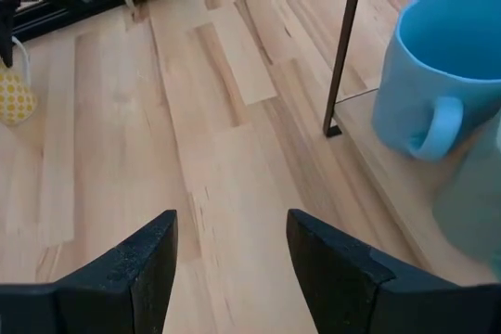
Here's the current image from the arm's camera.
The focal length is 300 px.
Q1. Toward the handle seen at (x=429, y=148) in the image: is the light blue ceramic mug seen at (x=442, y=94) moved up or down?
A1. Down.

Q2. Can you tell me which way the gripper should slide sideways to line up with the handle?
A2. Right.

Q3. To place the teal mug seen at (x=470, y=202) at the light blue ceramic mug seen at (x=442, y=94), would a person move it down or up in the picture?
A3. Up.

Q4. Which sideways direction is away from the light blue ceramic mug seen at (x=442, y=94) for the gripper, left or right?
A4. Left.

